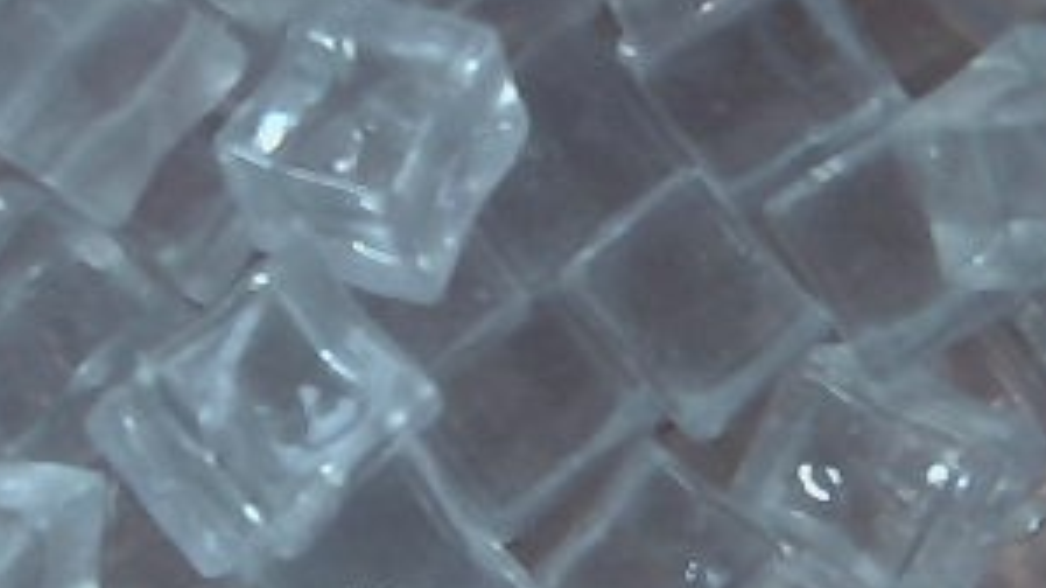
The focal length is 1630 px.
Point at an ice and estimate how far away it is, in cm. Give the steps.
Position in the image: (376, 138)
Edge pixels: (314, 252), (435, 11)
Span in the image = sqrt((435 - 314)**2 + (252 - 11)**2) = 270 px
Actual span ~ 2.6 cm
Distance = focal length * actual span / span in the image = 1630 * 2.6 / 270 = 15.7 cm
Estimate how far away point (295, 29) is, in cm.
15.6
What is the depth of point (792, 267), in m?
0.17
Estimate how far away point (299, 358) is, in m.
0.16
